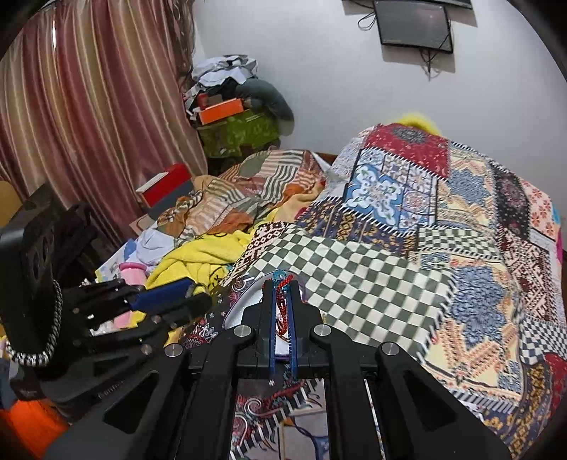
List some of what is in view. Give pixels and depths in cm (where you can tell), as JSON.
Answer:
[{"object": "red box", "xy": [164, 187], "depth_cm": 95.4}, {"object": "curtain", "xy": [88, 105]}, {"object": "pink cup", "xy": [132, 274], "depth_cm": 50.0}]

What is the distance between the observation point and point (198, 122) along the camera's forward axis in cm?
132.0

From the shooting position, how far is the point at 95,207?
3.775ft

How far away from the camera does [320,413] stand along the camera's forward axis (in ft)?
0.498

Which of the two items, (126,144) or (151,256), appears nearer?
(151,256)

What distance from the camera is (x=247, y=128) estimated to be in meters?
1.319

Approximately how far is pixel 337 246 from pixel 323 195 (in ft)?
0.810

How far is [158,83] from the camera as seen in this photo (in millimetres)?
1161

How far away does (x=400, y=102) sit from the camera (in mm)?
917

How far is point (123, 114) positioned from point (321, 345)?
176.8cm

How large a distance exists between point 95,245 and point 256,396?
174.9 centimetres

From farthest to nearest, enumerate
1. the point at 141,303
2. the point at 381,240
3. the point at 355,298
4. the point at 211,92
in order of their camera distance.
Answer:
1. the point at 211,92
2. the point at 381,240
3. the point at 355,298
4. the point at 141,303

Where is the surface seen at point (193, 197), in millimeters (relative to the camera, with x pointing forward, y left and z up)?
(808, 323, 142)

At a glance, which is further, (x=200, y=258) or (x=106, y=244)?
(x=106, y=244)

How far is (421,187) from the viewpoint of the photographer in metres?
0.417

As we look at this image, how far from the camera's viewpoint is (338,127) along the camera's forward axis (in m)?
1.283

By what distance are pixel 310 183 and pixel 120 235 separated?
142.8 centimetres

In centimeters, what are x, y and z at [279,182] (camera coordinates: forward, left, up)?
(83.1, -1.2, 19.8)
